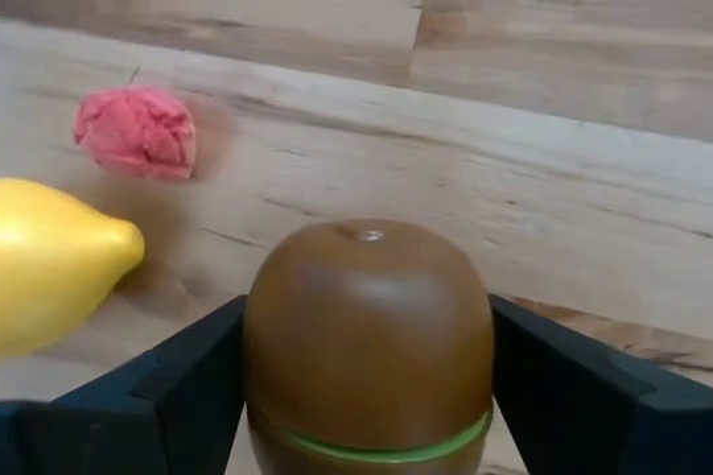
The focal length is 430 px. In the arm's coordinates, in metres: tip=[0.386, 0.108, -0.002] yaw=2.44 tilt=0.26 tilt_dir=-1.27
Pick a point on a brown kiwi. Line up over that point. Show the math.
Brown kiwi: pixel (369, 345)
Spot straight below the gripper: (370, 312)
Offset right in the picture ≈ 0.004 m
Offset up in the picture ≈ 0.010 m (as if seen from straight overhead; perspective puts the point's pixel below the landing spot)
Picture right, in the arm's axes = (cos(yaw), sin(yaw)) = (cos(2.44), sin(2.44)) = (-0.764, 0.645)
Picture up, in the arm's axes = (-sin(yaw), cos(yaw)) = (-0.645, -0.764)
Move = offset right * picture right + offset up * picture up = 0.004 * (-0.764, 0.645) + 0.010 * (-0.645, -0.764) = (-0.010, -0.005) m
Goal = tip + move = (0.386, 0.108) + (-0.010, -0.005) = (0.376, 0.103) m
Length of the move = sqrt((-0.010)^2 + (-0.005)^2) = 0.011 m
Lined up to begin with (within 0.02 m)? 0.011 < 0.02, so yes
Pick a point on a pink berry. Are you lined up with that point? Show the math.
Pink berry: pixel (139, 131)
Spot straight below the gripper: (370, 312)
Offset right in the picture ≈ -0.049 m
Offset up in the picture ≈ 0.045 m
Picture right, in the arm's axes = (cos(yaw), sin(yaw)) = (cos(2.44), sin(2.44)) = (-0.764, 0.645)
Picture up, in the arm's axes = (-sin(yaw), cos(yaw)) = (-0.645, -0.764)
Move = offset right * picture right + offset up * picture up = -0.049 * (-0.764, 0.645) + 0.045 * (-0.645, -0.764) = (0.008, -0.066) m
Goal = tip + move = (0.386, 0.108) + (0.008, -0.066) = (0.394, 0.042) m
Length of the move = sqrt(0.008^2 + (-0.066)^2) = 0.066 m
Lined up (within 0.02 m)? 0.066 >= 0.02, so no
